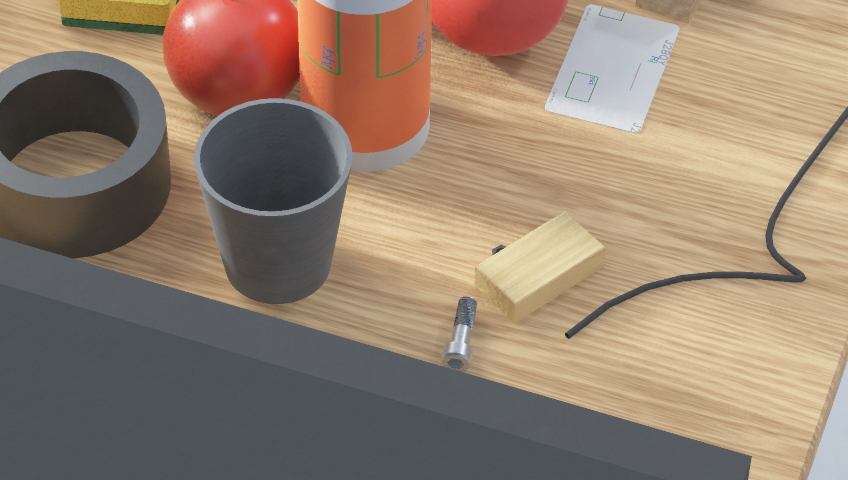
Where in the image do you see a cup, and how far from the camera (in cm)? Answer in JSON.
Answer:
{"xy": [274, 176], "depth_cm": 150.5}

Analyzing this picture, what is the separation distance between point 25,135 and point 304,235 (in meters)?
0.20

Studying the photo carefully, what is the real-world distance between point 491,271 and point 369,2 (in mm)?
151

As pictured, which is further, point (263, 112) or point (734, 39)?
point (734, 39)

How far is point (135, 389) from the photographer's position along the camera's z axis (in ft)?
3.56

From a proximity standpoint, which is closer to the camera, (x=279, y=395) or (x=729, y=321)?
(x=279, y=395)

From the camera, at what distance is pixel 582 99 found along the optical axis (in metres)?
1.59

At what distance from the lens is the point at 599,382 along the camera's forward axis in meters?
1.46

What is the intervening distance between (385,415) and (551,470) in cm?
6.3

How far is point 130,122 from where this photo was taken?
1544mm

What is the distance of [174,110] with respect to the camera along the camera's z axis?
1.58 meters

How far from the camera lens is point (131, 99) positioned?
1526mm

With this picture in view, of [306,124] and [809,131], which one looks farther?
[809,131]

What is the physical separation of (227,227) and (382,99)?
0.12m

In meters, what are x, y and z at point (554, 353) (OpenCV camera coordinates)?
(0.066, 0.057, 1.476)

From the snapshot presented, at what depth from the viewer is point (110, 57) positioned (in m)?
1.54

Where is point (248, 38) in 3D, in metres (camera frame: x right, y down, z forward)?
(-0.092, -0.105, 1.528)

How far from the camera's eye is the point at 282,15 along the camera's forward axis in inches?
60.70
